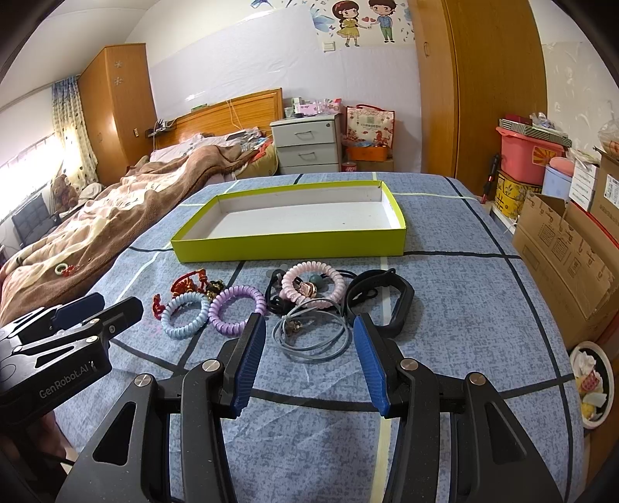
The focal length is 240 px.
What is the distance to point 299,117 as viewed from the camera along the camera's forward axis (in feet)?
4.477

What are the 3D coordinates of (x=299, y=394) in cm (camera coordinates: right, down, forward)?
(-0.5, 8.8, 13.9)

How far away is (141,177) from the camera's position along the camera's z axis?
1.297m

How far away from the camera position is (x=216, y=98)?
5.371 feet

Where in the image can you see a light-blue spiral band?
(185, 314)

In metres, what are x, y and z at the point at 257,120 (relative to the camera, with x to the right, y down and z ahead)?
(-0.396, -1.098, 1.619)

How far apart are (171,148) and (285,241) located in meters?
2.130

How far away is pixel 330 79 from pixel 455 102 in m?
1.068

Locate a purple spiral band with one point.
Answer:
[237,310]

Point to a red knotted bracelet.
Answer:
(188, 284)

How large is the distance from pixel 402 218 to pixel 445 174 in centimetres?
105.5

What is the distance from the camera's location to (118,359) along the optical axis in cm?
15.9

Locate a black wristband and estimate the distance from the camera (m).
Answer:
(381,300), 0.198 m

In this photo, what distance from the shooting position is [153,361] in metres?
0.160

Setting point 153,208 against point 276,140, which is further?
point 276,140

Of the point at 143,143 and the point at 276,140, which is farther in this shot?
the point at 143,143

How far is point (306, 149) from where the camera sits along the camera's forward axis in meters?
1.353

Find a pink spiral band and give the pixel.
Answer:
(312, 285)

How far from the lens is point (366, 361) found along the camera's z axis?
0.093m

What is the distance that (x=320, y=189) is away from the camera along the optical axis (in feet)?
1.169

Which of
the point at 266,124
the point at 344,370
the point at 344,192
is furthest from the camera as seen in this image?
the point at 266,124

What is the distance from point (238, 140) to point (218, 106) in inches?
22.91

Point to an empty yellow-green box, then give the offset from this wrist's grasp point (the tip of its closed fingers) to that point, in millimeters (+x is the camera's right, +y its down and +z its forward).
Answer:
(290, 246), offset (-19, -51, 116)
